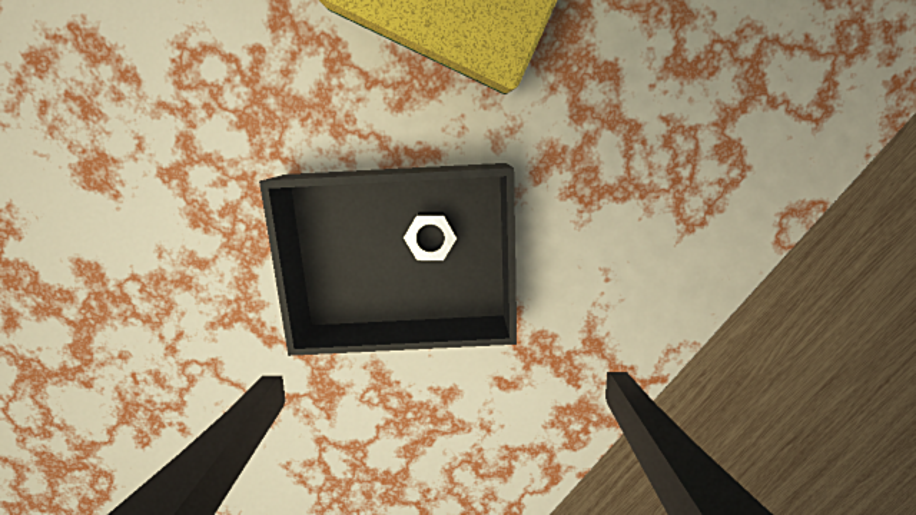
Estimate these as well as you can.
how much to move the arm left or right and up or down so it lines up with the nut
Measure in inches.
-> left 0.5 inches and up 0.2 inches
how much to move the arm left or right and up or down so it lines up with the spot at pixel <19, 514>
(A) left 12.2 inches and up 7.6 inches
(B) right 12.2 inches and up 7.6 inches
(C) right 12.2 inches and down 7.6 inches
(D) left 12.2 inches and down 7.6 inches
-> D
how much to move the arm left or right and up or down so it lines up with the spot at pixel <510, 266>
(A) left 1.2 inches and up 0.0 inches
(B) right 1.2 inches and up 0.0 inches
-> B
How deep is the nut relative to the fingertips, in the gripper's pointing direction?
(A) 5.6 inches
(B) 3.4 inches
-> A
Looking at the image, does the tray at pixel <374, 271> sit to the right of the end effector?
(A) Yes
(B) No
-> B
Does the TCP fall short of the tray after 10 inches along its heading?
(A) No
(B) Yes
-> A
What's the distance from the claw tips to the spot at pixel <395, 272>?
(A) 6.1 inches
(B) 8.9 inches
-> A
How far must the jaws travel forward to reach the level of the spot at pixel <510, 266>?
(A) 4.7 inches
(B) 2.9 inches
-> A
